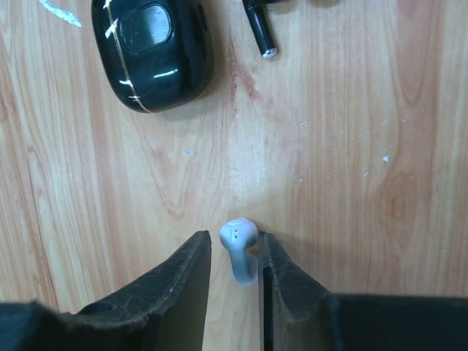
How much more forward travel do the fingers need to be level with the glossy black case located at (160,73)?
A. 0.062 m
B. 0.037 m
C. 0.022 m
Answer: B
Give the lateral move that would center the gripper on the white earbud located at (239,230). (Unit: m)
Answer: 0.004 m to the right
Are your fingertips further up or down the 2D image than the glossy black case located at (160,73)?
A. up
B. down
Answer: B
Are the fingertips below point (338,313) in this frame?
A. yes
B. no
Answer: B
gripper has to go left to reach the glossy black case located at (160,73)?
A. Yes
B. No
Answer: A
